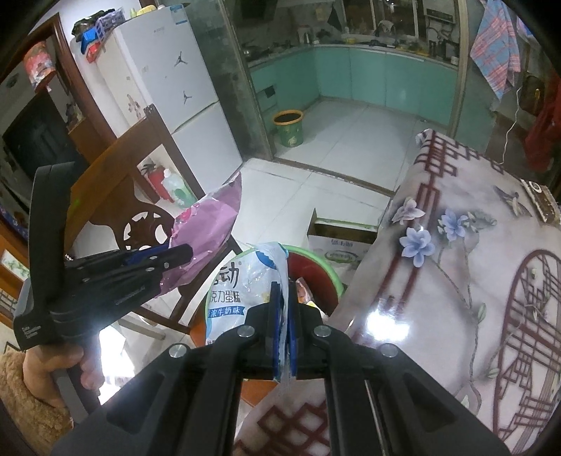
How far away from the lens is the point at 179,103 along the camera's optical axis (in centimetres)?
101.8

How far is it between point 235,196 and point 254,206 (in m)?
1.245

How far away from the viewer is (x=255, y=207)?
142.3cm

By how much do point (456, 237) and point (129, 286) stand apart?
40.2 cm

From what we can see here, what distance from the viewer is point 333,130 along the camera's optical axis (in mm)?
1791

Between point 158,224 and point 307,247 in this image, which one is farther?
point 307,247

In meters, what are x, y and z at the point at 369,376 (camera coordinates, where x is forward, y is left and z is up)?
(0.063, -0.033, -0.053)

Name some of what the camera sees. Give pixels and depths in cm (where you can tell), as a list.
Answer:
- open cardboard box (340, 238)
- basin (333, 277): 34.3 cm
- flowered cloth (455, 280): 22.6 cm

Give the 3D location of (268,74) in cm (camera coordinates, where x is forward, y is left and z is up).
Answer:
(145.5, 11.2, 137.5)

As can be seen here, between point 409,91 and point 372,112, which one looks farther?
point 372,112

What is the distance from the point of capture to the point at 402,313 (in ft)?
0.739

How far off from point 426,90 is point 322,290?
2.316 metres

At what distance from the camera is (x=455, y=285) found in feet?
0.731

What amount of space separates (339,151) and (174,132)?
1.232m

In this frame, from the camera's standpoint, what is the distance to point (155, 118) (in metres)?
0.366

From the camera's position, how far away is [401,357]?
0.199 ft

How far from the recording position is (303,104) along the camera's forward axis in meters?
2.075

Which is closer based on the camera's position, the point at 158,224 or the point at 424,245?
the point at 424,245
